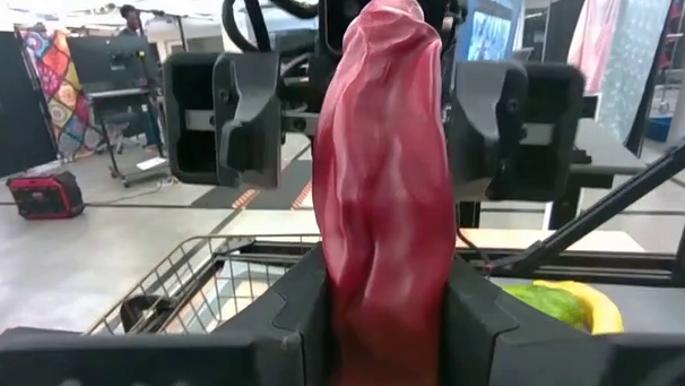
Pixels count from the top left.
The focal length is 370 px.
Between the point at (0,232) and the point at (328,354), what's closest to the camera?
the point at (328,354)
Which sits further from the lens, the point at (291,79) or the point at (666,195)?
the point at (666,195)
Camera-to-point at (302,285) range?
about 0.082 m
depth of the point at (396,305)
about 0.082 m
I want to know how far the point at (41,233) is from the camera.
about 2.992 m
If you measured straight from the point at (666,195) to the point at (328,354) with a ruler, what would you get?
about 3.543 m
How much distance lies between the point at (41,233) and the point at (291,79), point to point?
about 3.781 m
